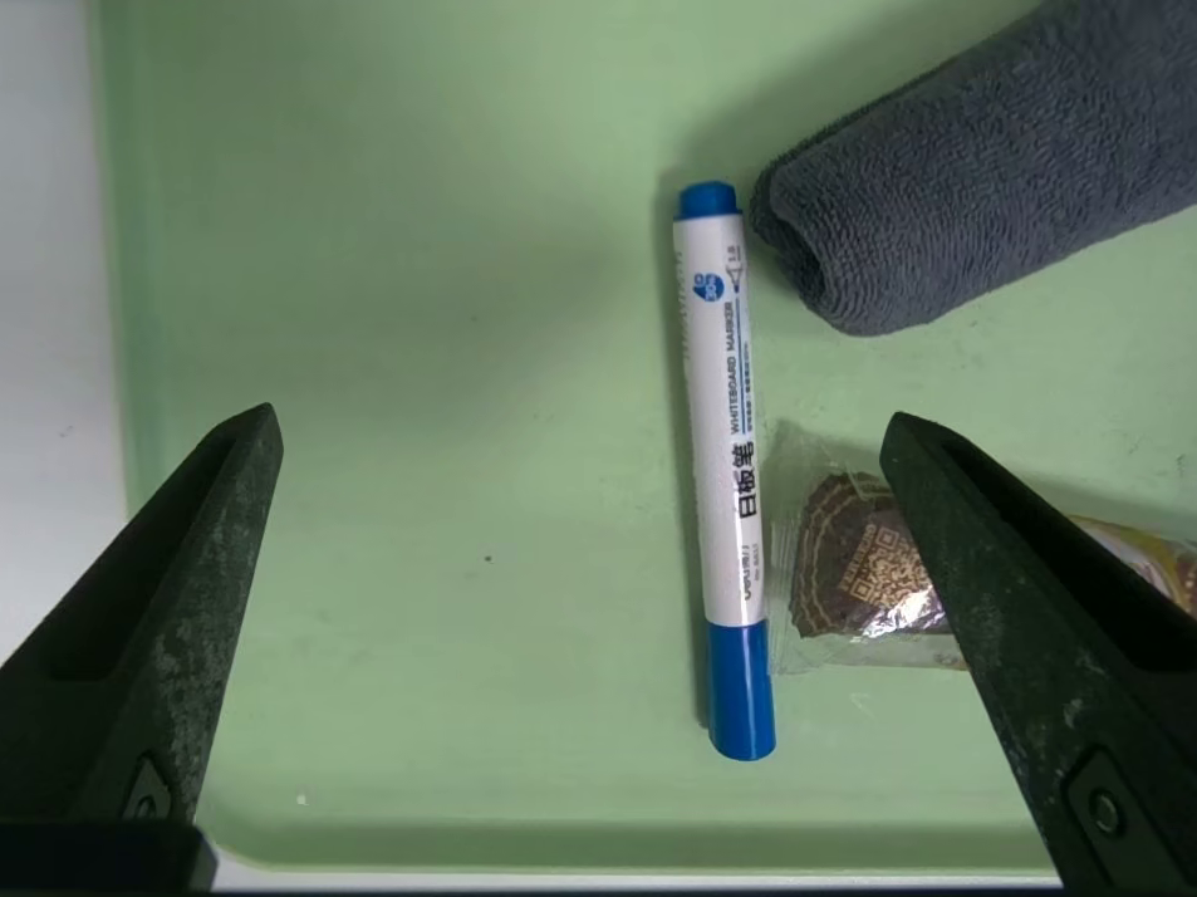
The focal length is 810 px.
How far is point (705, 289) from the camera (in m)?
0.19
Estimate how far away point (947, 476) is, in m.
0.10
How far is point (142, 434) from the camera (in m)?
0.21
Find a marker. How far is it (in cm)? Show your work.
Position in the image: (726, 476)
Opposite edges: (705, 183), (746, 762)
Span in pixels = √((746 − 705)² + (762 − 183)²) = 580 px
Real span ≈ 14.5 cm
Distance from the camera = focal length × real span ÷ span in pixels = 810 × 14.5 ÷ 580 = 20.2 cm
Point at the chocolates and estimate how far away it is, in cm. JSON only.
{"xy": [849, 572], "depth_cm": 18.8}
